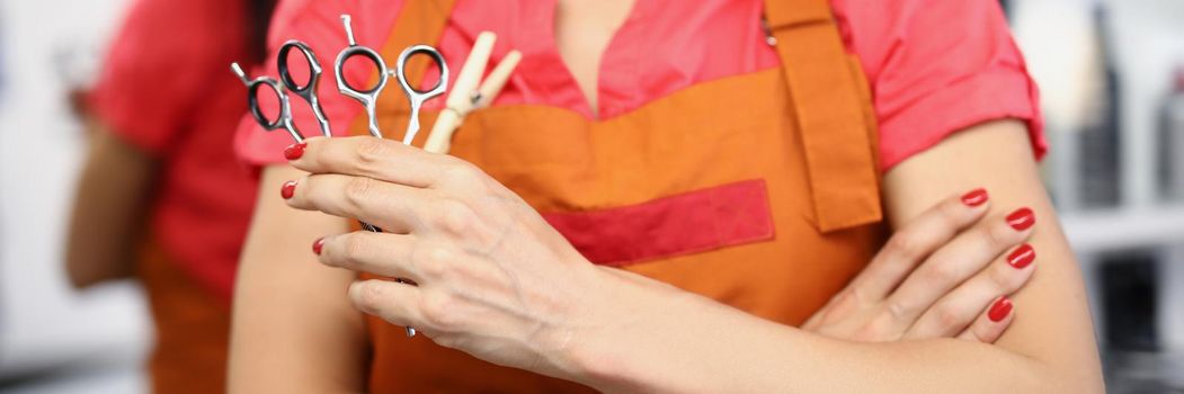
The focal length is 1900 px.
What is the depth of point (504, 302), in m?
0.960
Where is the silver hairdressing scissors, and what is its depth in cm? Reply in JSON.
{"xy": [377, 88], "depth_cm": 99.1}
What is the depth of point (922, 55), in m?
1.122
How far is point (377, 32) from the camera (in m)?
1.176
